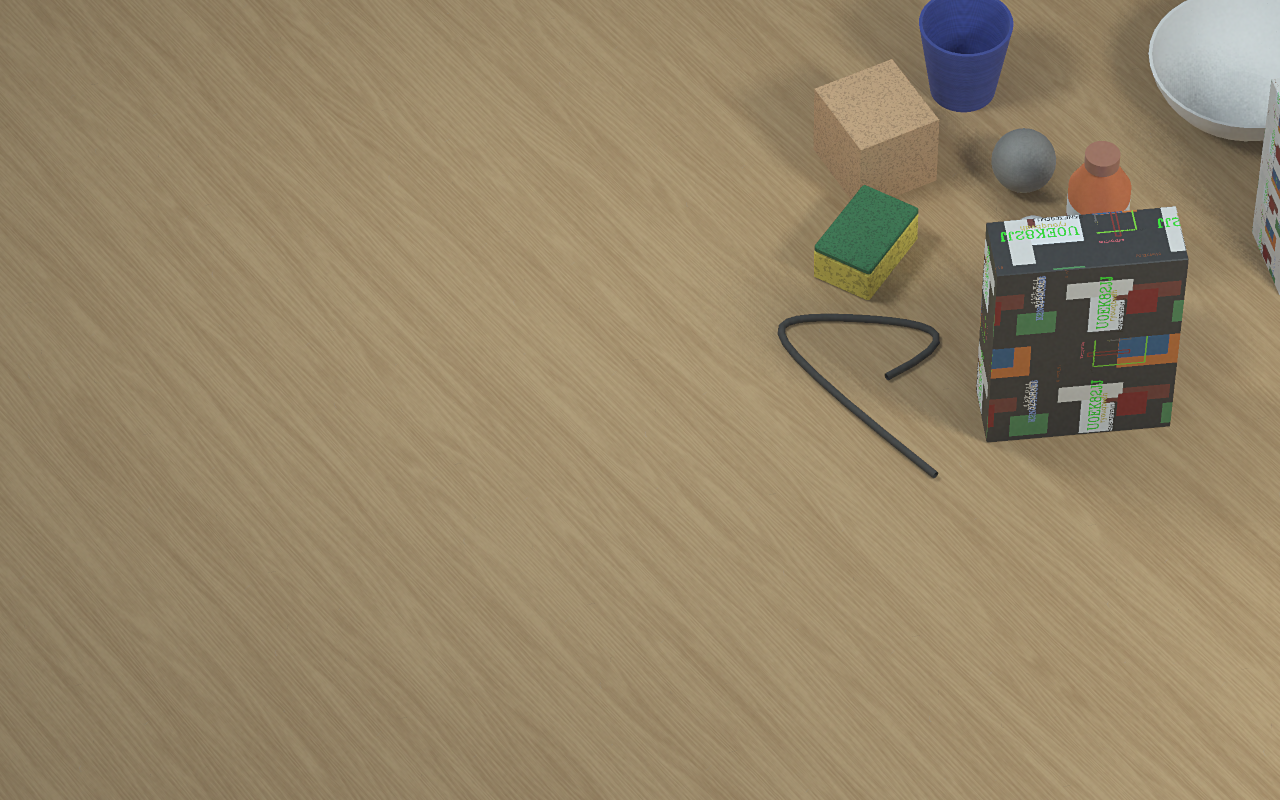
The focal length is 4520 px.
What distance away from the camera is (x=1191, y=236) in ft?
12.949

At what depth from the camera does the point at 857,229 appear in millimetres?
3905

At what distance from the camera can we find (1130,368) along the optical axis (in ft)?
12.282

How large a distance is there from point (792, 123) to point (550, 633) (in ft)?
1.994

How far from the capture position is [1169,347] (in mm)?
3728

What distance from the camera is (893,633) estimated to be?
3.671 metres

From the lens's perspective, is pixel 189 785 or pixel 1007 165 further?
pixel 1007 165

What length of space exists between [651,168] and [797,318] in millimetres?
223

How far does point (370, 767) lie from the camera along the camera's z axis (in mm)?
3593

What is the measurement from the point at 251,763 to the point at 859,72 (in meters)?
0.852

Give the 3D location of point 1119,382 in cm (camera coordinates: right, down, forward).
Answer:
(39.8, -1.5, 375.6)

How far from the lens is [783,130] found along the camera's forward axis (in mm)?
4038

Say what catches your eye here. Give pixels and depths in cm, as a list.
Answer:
- sponge (866, 242): 389.5 cm
- cup (964, 50): 407.1 cm

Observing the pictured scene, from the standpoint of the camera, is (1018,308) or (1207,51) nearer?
(1018,308)

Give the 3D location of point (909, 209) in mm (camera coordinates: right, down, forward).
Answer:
(234, -165, 3919)

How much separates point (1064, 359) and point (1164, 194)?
1.030 feet

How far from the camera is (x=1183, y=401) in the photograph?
12.549ft
